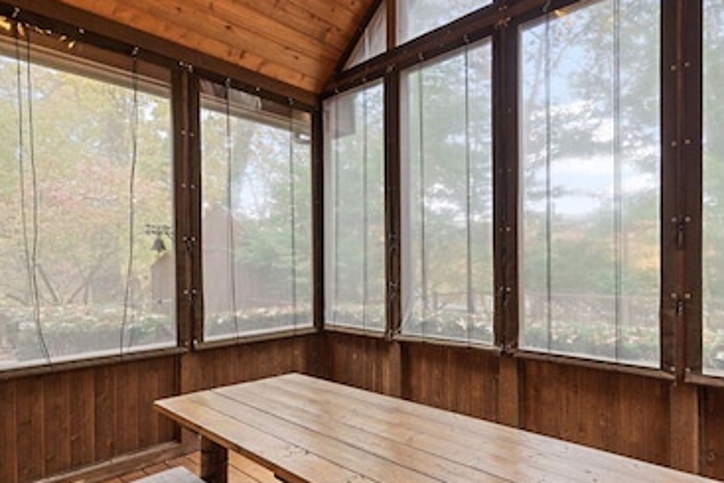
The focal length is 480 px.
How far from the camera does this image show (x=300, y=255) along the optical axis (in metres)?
3.90

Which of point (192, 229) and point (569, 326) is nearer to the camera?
point (569, 326)

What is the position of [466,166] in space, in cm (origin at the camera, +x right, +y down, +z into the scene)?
(67, -46, 295)

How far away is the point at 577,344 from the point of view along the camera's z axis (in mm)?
2357

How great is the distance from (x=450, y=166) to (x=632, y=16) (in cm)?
127

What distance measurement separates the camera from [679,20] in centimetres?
204

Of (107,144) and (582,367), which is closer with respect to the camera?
(582,367)

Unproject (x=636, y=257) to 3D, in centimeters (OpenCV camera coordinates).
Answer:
(132, 8, 214)

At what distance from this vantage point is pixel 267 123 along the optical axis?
3763 mm

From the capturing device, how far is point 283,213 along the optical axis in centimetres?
379

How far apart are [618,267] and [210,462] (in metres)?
2.03

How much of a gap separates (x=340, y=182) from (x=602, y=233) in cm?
214

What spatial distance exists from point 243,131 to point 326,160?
26.8 inches

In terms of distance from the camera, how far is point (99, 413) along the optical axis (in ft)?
10.1

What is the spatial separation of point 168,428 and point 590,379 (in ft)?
8.72

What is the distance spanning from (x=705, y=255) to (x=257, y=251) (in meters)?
2.84

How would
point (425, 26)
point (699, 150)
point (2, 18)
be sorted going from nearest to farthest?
point (699, 150) < point (2, 18) < point (425, 26)

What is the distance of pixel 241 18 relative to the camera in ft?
11.0

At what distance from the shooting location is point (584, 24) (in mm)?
2412

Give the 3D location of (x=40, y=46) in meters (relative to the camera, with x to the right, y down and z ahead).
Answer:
(-1.65, -1.02, 2.89)

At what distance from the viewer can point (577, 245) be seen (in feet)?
7.76

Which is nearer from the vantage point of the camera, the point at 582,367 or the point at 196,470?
the point at 582,367

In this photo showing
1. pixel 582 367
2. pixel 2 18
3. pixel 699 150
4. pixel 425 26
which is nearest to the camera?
pixel 699 150
